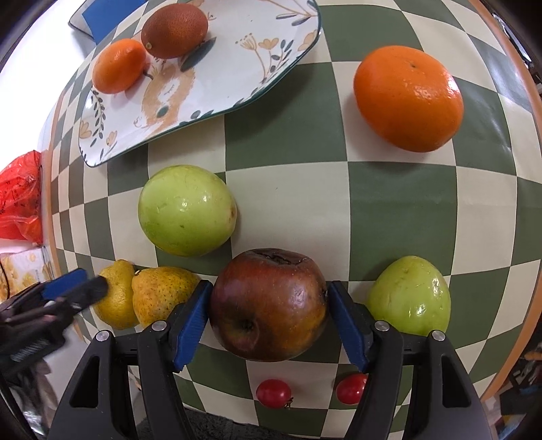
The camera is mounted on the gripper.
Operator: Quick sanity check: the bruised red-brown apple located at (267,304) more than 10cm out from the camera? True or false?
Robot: False.
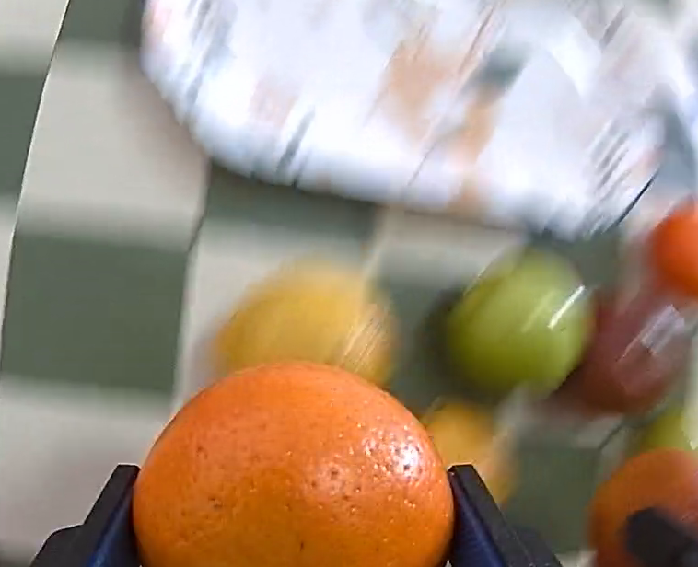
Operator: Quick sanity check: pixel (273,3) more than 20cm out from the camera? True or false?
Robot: True.
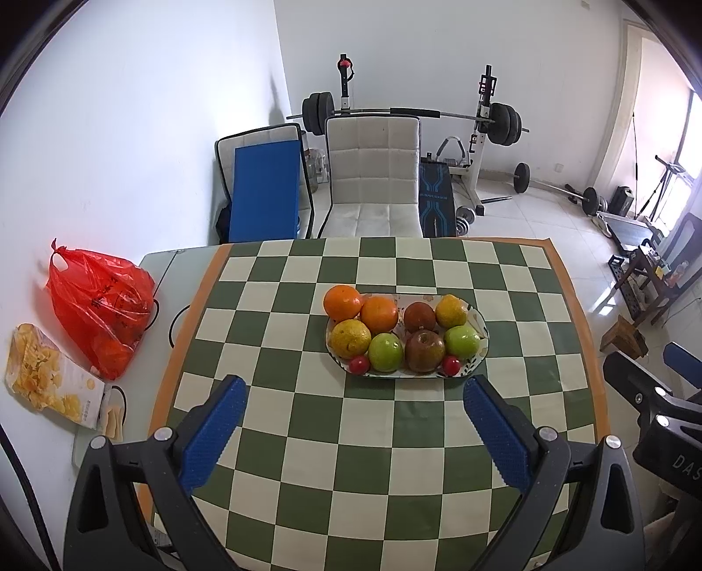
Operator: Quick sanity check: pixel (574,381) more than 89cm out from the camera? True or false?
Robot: False.
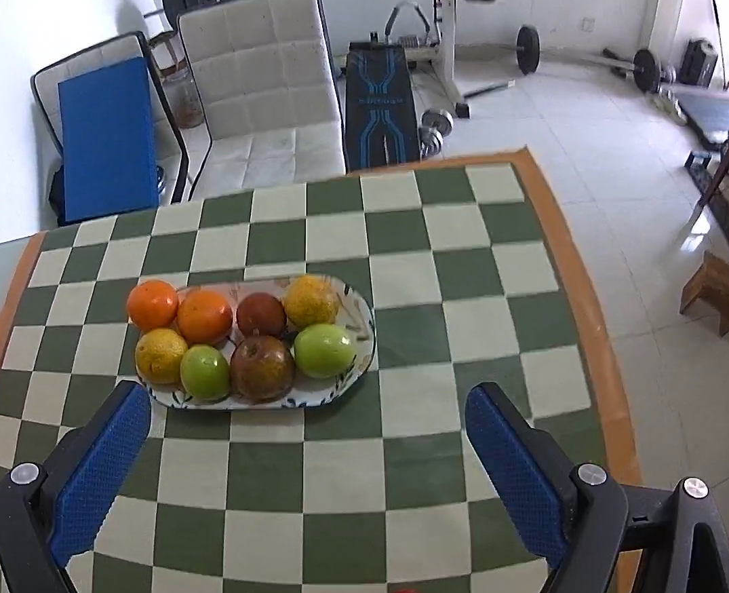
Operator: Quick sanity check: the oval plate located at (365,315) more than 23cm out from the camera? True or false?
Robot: True.
